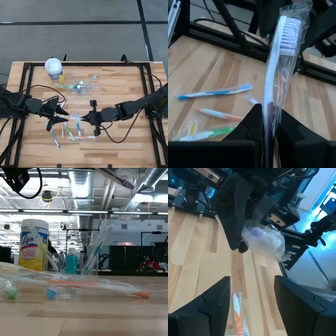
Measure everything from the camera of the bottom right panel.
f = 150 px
The orange-handled brush at (238, 312) lies ahead of the gripper tips, along the gripper axis, by 0.19 meters.
In the wrist camera image, pointing straight at the orange-handled brush at (238, 312) requires the gripper to move down.
For alignment with the orange-handled brush at (238, 312), the direction of travel is left.
